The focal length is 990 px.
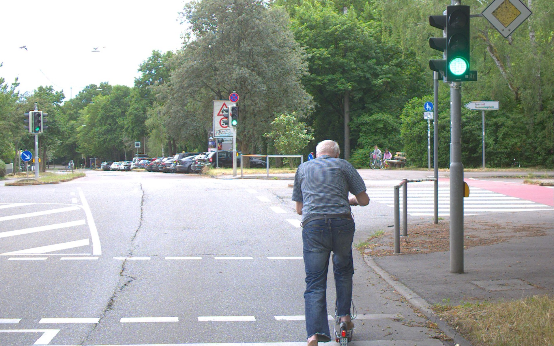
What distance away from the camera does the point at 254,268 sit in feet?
41.9

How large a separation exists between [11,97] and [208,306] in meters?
53.4

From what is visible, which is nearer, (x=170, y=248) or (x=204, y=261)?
(x=204, y=261)

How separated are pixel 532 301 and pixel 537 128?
34677 millimetres

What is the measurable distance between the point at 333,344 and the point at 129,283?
15.9ft

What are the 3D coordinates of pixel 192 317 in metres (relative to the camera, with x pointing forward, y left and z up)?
(9.17, 0.77, -1.36)

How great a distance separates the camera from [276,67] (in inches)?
1986

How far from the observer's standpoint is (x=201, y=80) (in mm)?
51925

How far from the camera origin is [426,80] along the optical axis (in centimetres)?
6257

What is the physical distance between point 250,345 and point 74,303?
271cm

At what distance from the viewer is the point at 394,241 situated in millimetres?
15966

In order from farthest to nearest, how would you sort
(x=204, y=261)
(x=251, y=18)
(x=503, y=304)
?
(x=251, y=18) > (x=204, y=261) > (x=503, y=304)

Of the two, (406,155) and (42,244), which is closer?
(42,244)

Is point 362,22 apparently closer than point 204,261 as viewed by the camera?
No

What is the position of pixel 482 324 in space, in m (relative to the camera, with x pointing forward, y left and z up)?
(7.94, -1.66, -1.24)

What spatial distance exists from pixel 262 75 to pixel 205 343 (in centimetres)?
4276

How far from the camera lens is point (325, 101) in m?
61.1

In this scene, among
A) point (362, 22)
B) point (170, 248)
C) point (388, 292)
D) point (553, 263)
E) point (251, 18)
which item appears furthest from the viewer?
point (362, 22)

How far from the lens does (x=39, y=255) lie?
13.9 m

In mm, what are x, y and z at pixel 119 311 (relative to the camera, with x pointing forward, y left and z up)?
(9458, 1485, -1349)

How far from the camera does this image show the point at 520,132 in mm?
42662

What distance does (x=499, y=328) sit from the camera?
7.52m

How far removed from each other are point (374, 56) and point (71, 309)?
173ft
